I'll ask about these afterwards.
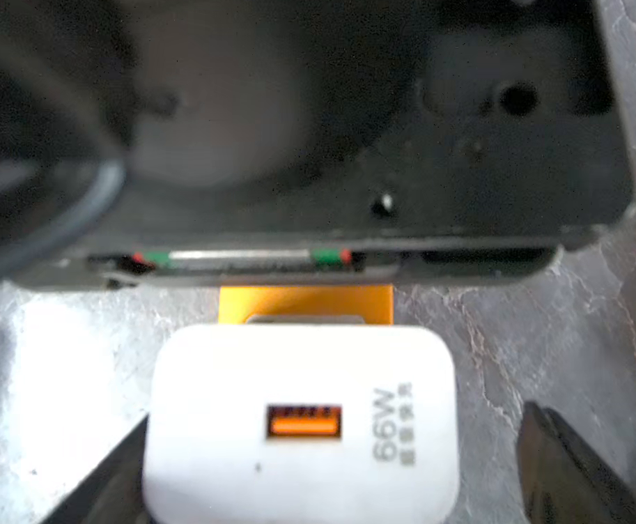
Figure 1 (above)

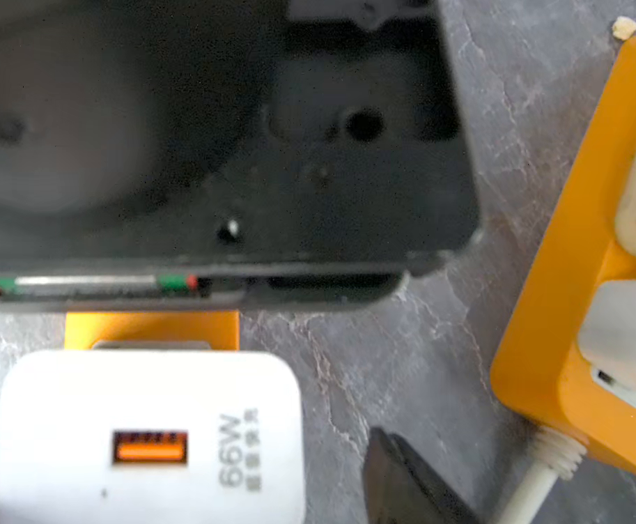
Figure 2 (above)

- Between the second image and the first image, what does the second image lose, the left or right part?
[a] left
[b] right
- [a] left
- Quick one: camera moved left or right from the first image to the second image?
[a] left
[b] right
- [b] right
